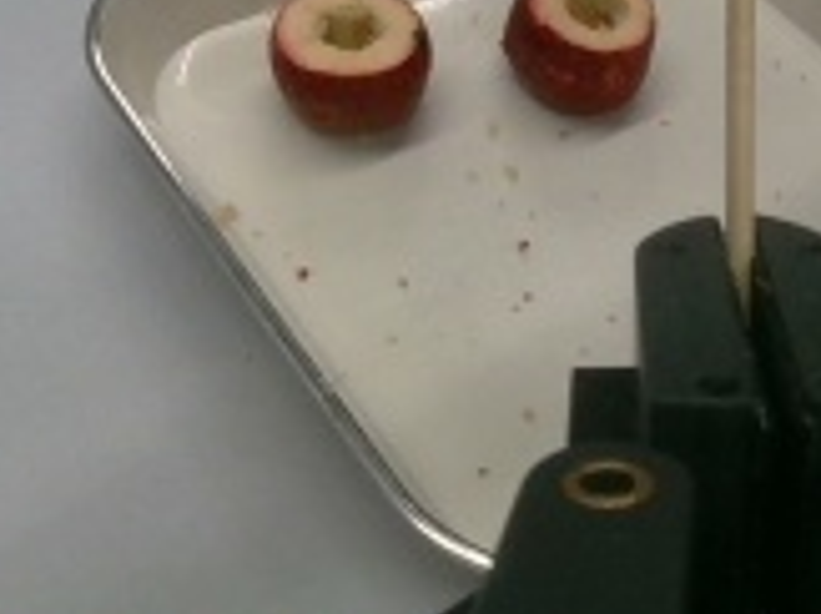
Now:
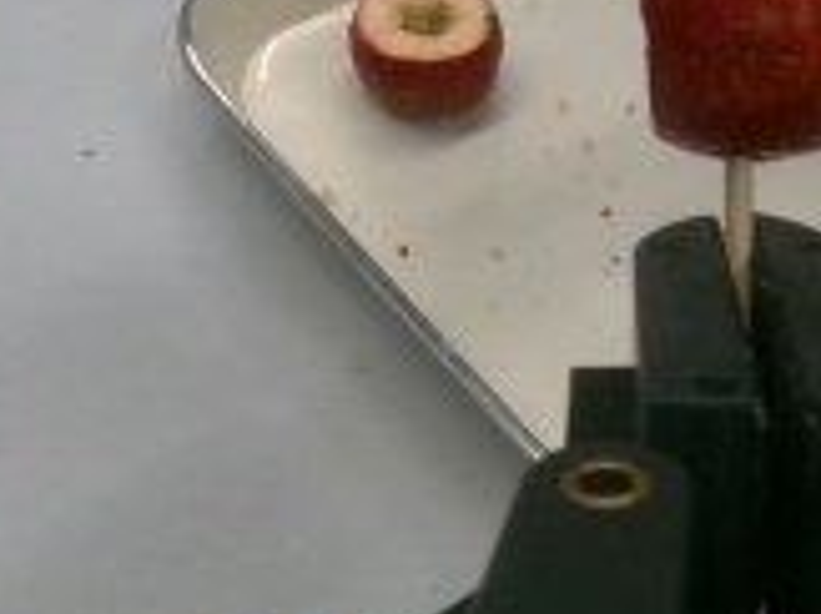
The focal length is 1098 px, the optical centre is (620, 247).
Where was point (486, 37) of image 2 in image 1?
[411, 53]
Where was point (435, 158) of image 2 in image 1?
[349, 177]
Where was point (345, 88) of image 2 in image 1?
[262, 97]
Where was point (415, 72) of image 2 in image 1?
[331, 86]
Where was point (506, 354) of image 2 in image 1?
[398, 392]
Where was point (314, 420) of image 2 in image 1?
[187, 452]
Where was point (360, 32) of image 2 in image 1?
[278, 41]
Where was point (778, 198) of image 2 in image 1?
hidden
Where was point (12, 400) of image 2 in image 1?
out of view
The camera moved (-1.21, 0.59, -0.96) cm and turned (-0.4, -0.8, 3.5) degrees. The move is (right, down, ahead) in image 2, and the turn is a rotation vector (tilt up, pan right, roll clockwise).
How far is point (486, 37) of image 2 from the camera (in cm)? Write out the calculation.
In image 1: (411, 53)
Lens distortion: small
Without the rotation = (411, 53) rotated by (0.4, 0.8, -3.5) degrees = (415, 58)
Shift in x = 415 - 486 = -71 px
Pixels from centre = 415 - 620 = -205 px
Depth = (focal length * move right - pixels from centre * move ahead) / shift = (1098 * (-1.21) - (-205) * (-0.96)) / (-71) = (-1328.58 - 196.8) / (-71) = -1525.38 / (-71) = 21.5 cm
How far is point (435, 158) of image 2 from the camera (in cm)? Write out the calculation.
In image 1: (349, 177)
Lens distortion: small
Without the rotation = (349, 177) rotated by (0.4, 0.8, -3.5) degrees = (361, 186)
Shift in x = 361 - 435 = -74 px
Pixels from centre = 361 - 620 = -259 px
Depth = (focal length * move right - pixels from centre * move ahead) / shift = (1098 * (-1.21) - (-259) * (-0.96)) / (-74) = (-1328.58 - 248.64) / (-74) = -1577.22 / (-74) = 21.3 cm
